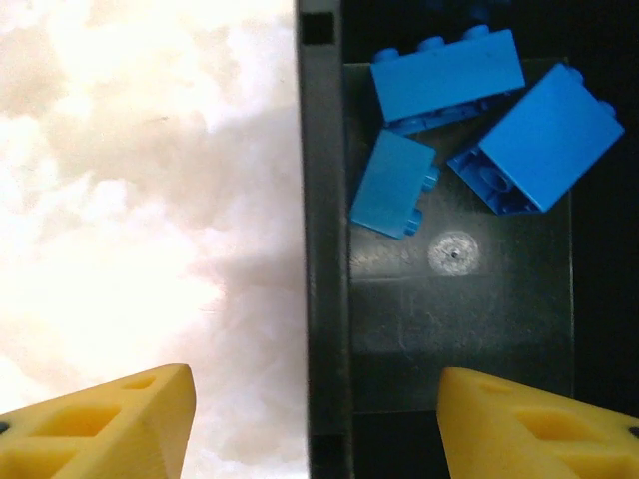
Edge to edge, the blue lego located at (433, 87) spans 4.7 cm.
The physical width of the blue plastic brick located at (557, 130) comes out to 3.1 cm.
Of the blue plastic brick located at (557, 130) and the black plastic bin located at (542, 314), the more remote from the camera is the black plastic bin.
